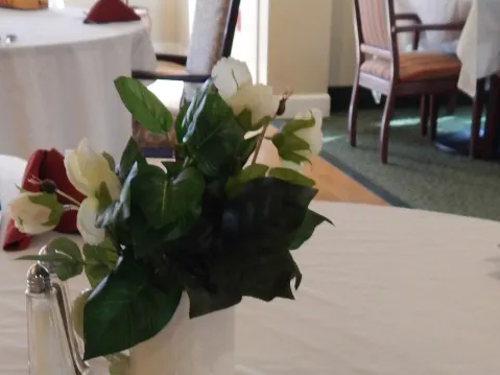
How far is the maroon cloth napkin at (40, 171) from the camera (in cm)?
91.6
